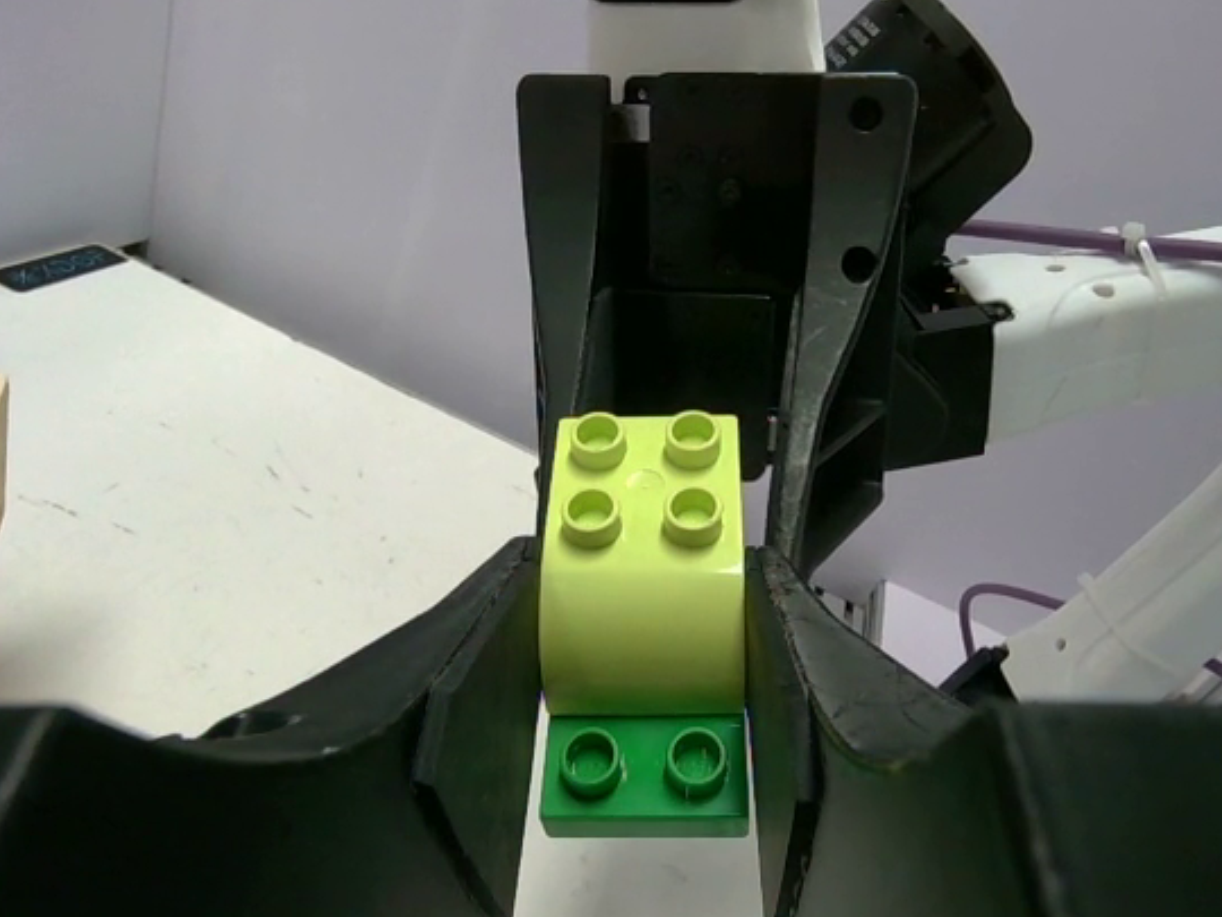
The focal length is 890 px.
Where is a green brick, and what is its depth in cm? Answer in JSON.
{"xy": [632, 795], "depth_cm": 13.0}
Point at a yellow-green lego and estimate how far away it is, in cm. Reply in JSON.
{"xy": [641, 580], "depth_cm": 13.5}
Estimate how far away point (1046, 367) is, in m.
0.322
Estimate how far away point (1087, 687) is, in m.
0.448
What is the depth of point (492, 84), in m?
0.692
